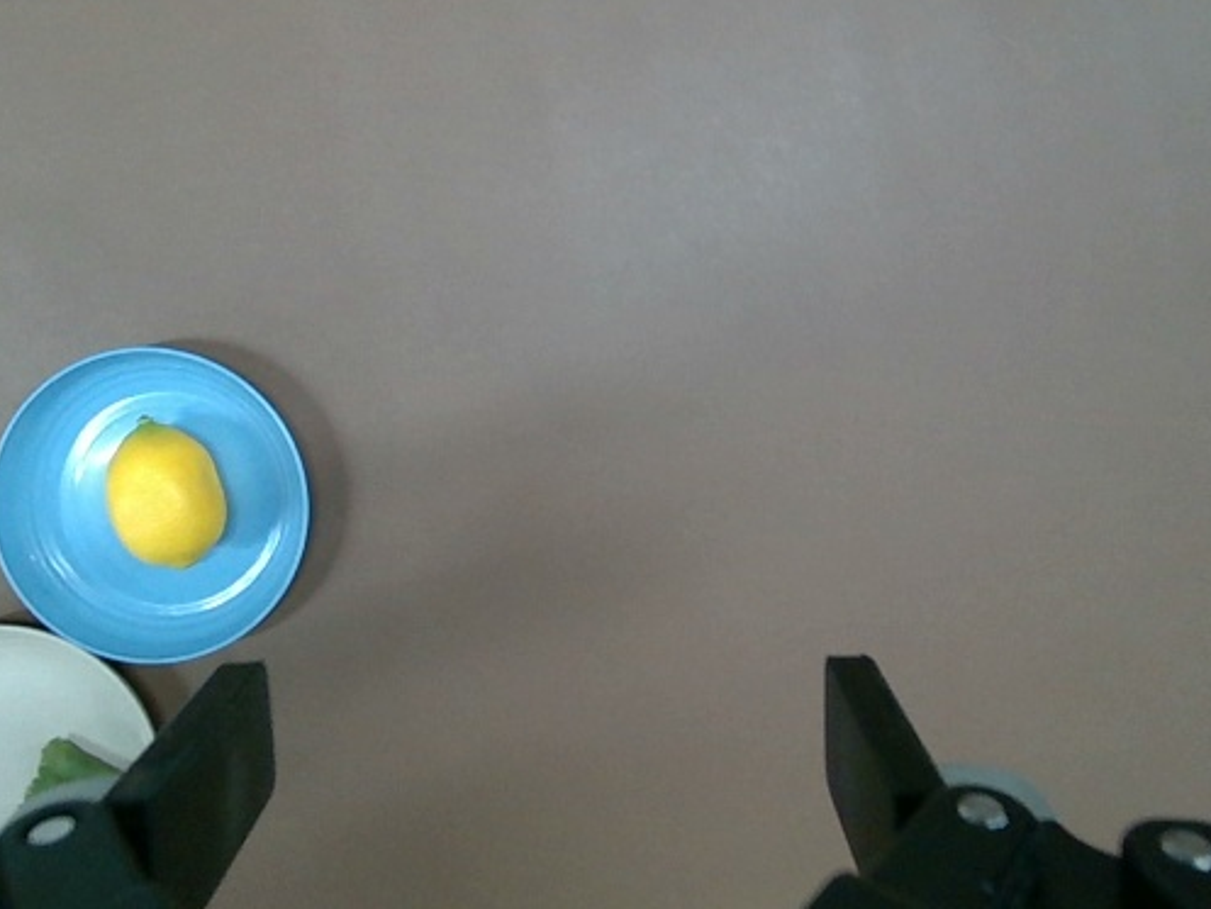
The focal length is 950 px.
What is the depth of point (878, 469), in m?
0.61
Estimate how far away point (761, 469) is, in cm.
60.6
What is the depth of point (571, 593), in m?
0.61
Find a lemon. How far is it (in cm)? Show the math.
Position in the image: (164, 488)
Endpoints: (166, 425), (166, 566)
Apparent size = 566 - 425 = 141 px
Physical size: about 8.3 cm
Depth = focal length * physical size / apparent size = 950 * 8.3 / 141 = 55.9 cm
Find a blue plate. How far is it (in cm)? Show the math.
Position in the image: (127, 610)
Endpoints: (36, 392), (262, 618)
Apparent size = sqrt((262 - 36)^2 + (618 - 392)^2) = 320 px
Physical size: about 19.8 cm
Depth = focal length * physical size / apparent size = 950 * 19.8 / 320 = 58.8 cm
